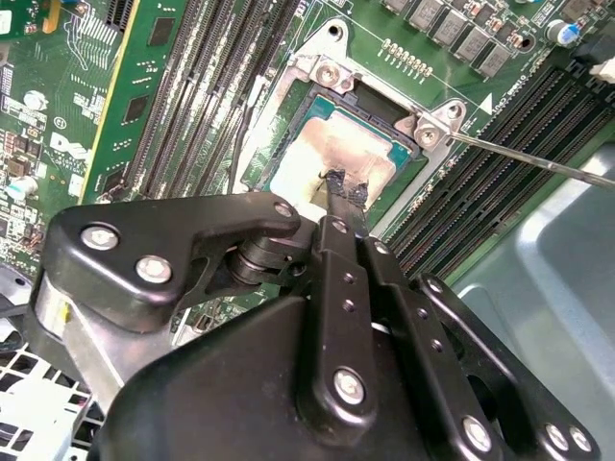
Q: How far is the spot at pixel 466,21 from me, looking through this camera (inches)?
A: The range from the camera to the spot at pixel 466,21 is 5.2 in.
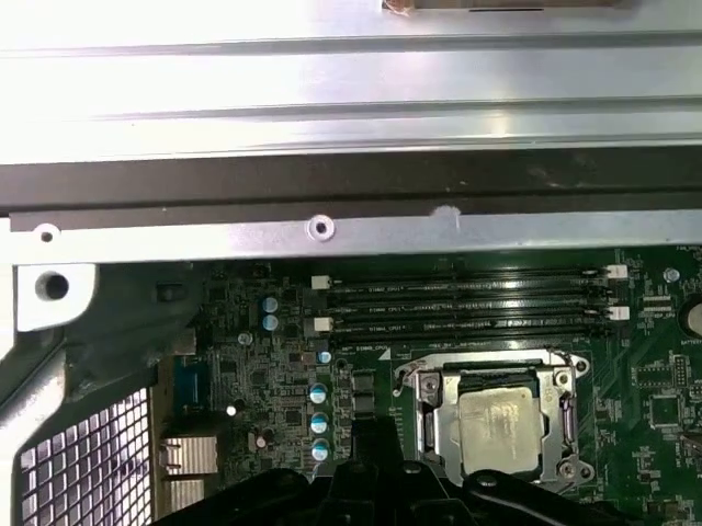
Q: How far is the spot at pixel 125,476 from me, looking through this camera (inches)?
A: The range from the camera to the spot at pixel 125,476 is 6.5 in.
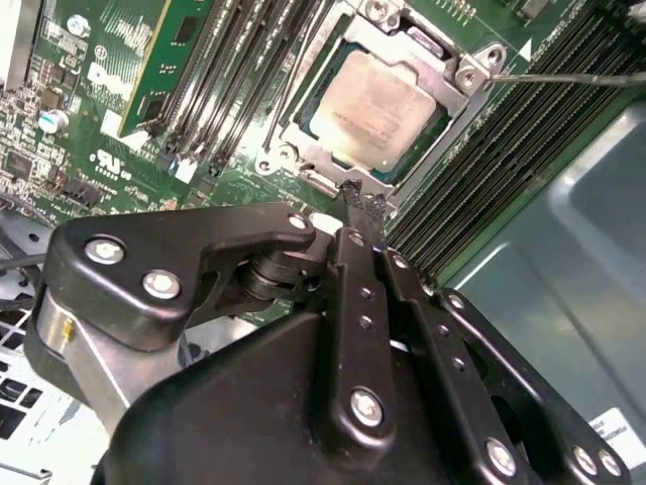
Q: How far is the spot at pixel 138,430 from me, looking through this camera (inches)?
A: The range from the camera to the spot at pixel 138,430 is 2.0 in.
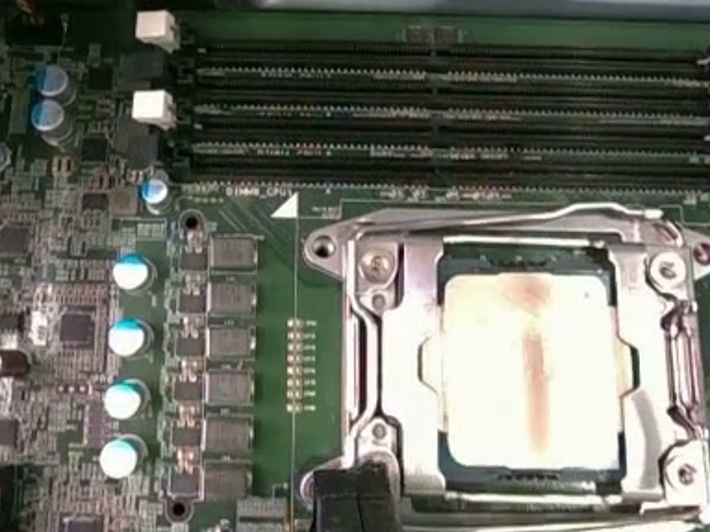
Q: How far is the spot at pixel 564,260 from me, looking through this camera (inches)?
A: The range from the camera to the spot at pixel 564,260 is 7.1 in.
